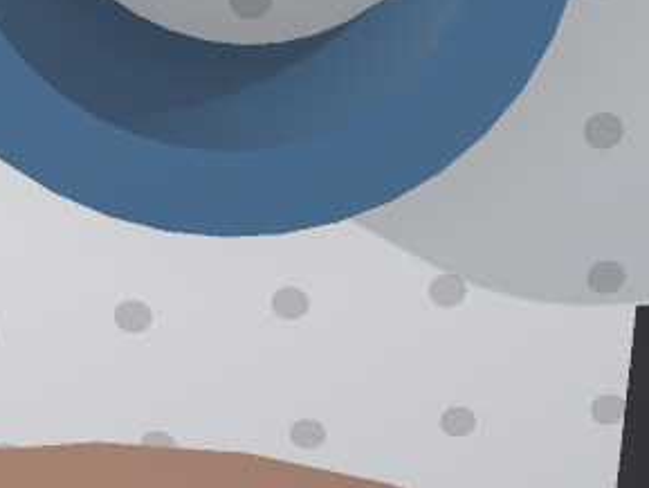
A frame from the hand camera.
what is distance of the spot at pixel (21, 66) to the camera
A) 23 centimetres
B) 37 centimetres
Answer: A
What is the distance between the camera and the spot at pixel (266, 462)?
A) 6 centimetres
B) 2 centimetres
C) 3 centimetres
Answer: A
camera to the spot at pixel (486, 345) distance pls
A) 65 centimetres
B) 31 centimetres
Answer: B
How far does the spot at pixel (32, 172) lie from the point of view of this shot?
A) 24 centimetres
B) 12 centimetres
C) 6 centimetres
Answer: A
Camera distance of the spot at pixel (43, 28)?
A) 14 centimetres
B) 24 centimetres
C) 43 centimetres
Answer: B
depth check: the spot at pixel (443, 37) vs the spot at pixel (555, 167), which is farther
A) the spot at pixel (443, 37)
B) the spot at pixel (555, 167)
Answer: B
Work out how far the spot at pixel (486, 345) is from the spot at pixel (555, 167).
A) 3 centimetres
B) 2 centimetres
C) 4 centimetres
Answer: C
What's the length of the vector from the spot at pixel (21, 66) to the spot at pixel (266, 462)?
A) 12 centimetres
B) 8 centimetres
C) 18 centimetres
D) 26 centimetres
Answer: C
